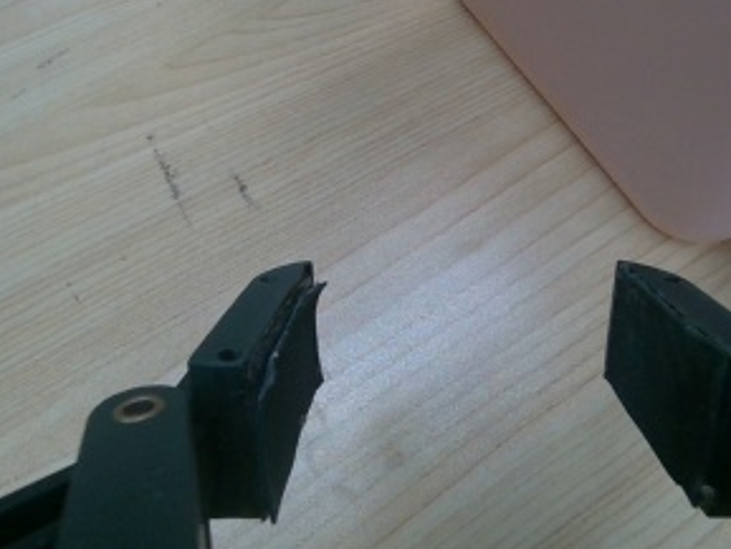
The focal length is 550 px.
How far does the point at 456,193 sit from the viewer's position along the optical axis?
0.179 metres

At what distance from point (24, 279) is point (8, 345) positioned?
22 millimetres

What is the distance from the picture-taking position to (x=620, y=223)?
0.169 metres

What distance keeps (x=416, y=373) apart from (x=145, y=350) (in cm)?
8.4

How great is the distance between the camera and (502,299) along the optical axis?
166 mm

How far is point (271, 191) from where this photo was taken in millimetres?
187

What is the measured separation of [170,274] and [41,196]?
0.058 m

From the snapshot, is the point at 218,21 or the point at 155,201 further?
the point at 218,21

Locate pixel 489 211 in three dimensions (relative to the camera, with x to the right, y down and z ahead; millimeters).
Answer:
(41, -21, 176)

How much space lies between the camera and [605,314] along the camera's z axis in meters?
0.160

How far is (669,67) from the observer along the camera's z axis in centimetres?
12.7

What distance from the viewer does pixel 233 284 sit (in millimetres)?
178

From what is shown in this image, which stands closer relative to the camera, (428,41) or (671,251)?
(671,251)

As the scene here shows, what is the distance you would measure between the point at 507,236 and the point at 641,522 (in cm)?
8.9

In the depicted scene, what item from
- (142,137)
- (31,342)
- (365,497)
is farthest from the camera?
(142,137)

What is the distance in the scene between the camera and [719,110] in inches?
4.83

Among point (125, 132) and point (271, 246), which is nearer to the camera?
point (271, 246)

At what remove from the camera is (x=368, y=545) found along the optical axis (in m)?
0.148

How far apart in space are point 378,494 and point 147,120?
0.495ft

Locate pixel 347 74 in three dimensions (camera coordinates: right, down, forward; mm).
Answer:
(-6, -73, 200)

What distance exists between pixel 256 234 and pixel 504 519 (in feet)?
0.374

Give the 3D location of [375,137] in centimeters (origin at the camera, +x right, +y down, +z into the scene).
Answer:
(0.4, -4.7, 19.0)

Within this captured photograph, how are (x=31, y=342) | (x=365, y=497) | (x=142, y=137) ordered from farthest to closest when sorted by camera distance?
(x=142, y=137) → (x=31, y=342) → (x=365, y=497)
